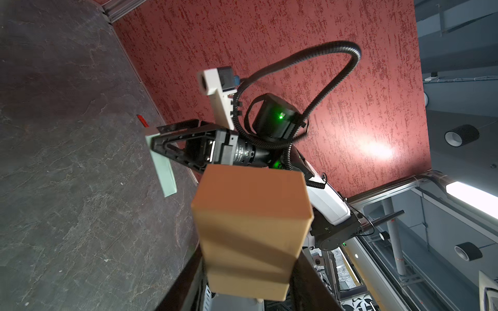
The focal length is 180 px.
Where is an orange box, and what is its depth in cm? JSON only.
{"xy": [253, 213], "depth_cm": 6.8}
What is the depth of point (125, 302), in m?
0.30
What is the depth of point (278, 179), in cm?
7.9
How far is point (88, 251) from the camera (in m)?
0.28
